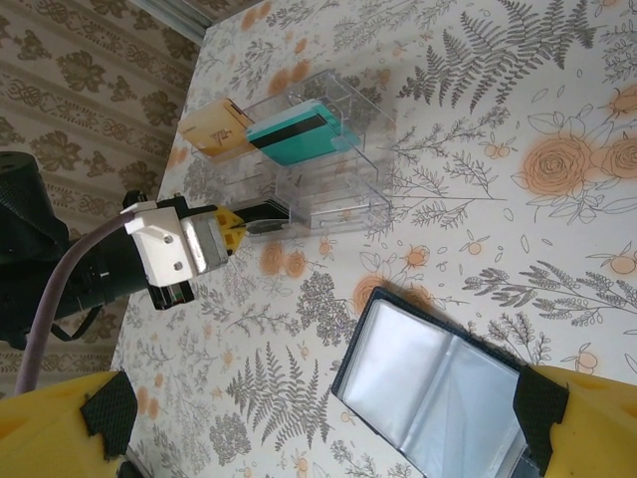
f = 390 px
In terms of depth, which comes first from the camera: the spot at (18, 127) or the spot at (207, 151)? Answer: the spot at (207, 151)
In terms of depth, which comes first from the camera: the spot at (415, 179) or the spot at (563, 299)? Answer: the spot at (563, 299)
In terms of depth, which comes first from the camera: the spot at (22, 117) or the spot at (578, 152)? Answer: the spot at (578, 152)
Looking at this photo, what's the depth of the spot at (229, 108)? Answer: 14.1 inches
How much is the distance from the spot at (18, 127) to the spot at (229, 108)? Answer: 18.0 inches
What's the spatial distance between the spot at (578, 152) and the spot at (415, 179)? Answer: 4.8 inches
